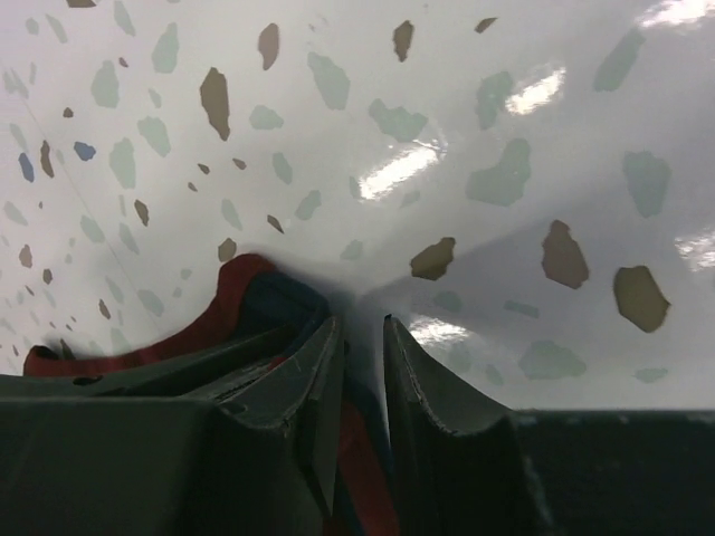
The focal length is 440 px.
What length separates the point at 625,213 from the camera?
4.58 inches

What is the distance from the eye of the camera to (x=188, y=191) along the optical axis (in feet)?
0.615

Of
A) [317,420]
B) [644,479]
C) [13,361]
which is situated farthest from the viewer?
[13,361]

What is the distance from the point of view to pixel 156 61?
0.170 meters

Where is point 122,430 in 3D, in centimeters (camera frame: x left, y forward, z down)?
(1.8, 3.3, 1.2)

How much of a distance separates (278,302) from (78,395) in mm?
75

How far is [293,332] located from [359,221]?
0.189 feet

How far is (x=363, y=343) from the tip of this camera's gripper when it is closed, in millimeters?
25

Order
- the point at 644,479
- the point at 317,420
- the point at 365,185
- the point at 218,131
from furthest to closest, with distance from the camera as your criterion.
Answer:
1. the point at 218,131
2. the point at 365,185
3. the point at 317,420
4. the point at 644,479

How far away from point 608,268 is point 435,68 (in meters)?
0.075

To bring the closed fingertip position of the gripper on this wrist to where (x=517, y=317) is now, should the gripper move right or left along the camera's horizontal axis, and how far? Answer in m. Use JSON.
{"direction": "right", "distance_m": 0.050}

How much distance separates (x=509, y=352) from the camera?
0.479 feet

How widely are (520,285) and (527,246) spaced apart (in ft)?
0.042

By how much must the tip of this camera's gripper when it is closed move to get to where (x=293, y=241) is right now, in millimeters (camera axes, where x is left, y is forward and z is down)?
(27, 22, -31)

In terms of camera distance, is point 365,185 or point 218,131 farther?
point 218,131

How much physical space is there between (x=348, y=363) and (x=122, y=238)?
0.134 metres

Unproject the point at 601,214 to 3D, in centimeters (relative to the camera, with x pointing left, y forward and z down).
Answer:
(-6.4, 11.9, -1.6)

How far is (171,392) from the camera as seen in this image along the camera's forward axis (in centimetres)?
15.4

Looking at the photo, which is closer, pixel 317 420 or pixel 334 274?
pixel 317 420

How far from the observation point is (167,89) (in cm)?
17.3

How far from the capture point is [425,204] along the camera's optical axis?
14.1cm

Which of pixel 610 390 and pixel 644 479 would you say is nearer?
pixel 644 479

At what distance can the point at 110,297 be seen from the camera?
245 millimetres

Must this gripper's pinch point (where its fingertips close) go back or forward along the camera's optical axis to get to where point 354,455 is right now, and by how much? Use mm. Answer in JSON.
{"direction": "forward", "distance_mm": 32}

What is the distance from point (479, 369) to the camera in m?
0.154

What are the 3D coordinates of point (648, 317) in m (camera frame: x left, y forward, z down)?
(-0.080, 0.123, 0.012)

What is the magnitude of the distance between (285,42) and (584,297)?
0.124m
